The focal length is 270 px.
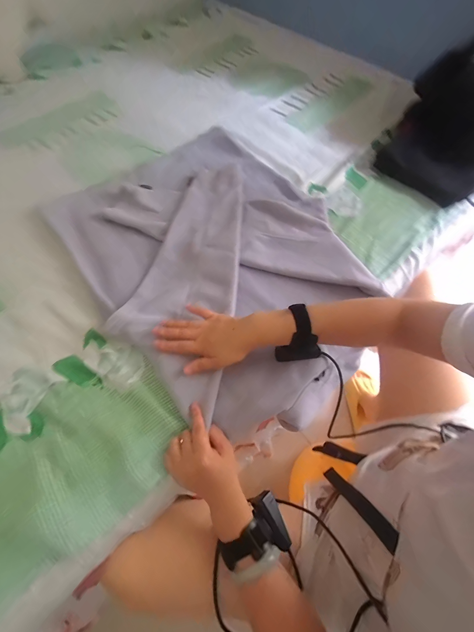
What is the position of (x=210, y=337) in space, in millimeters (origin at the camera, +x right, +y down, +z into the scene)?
(-39, 33, 409)

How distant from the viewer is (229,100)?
810 mm

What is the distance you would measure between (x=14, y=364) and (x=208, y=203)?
0.47 metres

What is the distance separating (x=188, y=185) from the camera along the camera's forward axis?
631 millimetres

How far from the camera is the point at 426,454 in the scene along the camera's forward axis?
384mm

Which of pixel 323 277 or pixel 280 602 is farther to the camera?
pixel 323 277

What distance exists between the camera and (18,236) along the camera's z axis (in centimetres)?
60.6

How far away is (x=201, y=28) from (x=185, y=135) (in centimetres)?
61.1

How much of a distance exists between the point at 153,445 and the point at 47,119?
34.92 inches

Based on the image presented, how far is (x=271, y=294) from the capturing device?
518 mm

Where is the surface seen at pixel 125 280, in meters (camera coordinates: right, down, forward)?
(-0.216, -0.068, 0.533)

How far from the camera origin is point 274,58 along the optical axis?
0.89 metres

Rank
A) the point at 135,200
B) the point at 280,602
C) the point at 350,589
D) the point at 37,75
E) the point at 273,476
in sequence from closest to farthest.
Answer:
1. the point at 280,602
2. the point at 350,589
3. the point at 135,200
4. the point at 273,476
5. the point at 37,75

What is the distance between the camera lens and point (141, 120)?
2.682ft

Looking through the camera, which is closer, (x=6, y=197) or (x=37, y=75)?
(x=6, y=197)

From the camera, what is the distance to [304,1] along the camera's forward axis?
977 mm

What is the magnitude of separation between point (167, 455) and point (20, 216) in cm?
63.7

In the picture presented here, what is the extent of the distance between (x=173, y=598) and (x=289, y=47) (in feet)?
4.33

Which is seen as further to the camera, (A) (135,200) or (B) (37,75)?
(B) (37,75)

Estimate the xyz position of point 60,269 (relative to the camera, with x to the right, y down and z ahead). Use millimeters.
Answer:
(-344, -91, 534)

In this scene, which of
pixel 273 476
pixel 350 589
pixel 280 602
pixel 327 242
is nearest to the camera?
pixel 280 602

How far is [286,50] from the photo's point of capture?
85.4cm

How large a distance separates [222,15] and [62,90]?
63.0 centimetres
